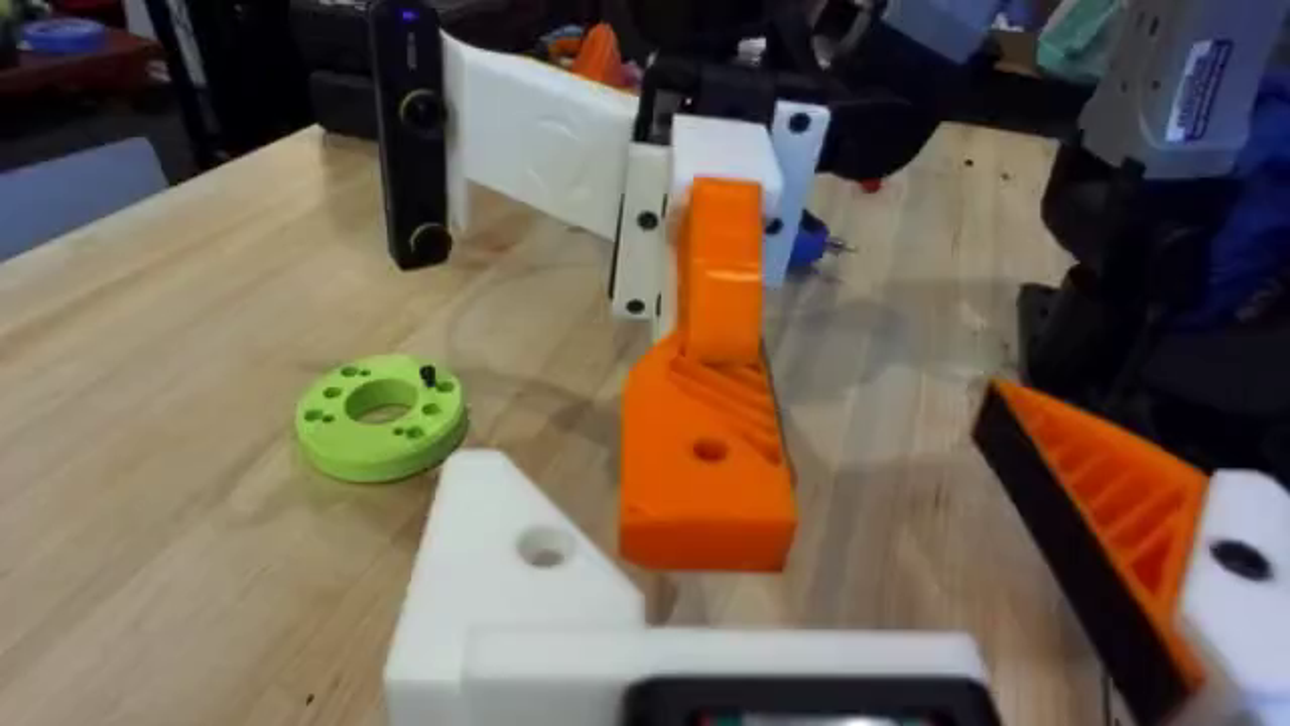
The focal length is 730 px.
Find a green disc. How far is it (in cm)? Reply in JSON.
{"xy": [383, 410], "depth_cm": 42.1}
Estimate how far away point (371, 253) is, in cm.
56.9
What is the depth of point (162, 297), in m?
0.507
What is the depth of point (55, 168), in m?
1.226
